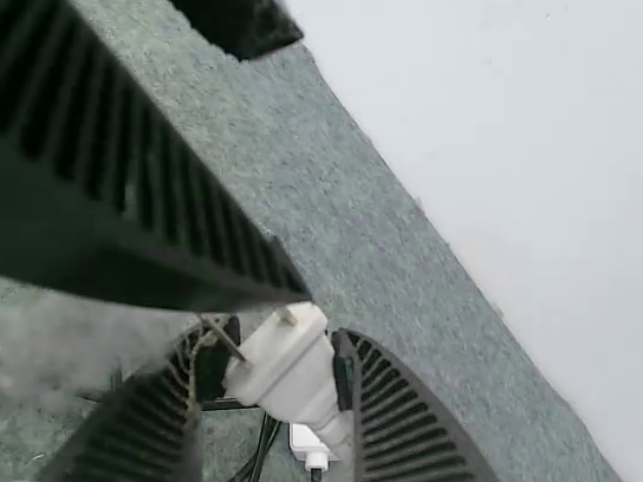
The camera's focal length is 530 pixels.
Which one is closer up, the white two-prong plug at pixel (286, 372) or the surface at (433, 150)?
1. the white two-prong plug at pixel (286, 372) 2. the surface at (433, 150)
1
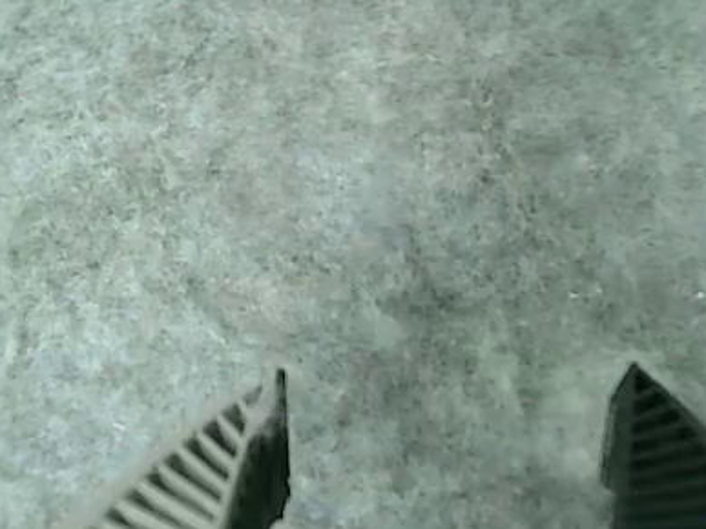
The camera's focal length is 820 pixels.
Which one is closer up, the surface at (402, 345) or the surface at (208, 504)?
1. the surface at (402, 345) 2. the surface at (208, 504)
2
